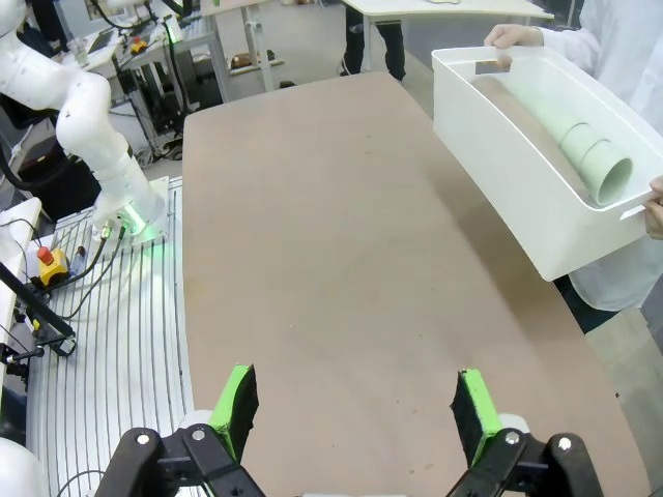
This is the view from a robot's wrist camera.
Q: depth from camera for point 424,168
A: 732 millimeters.
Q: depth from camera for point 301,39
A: 3235 millimeters.
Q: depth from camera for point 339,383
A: 492 millimeters.
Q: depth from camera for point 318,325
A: 547 millimeters.
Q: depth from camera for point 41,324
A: 691 millimeters.
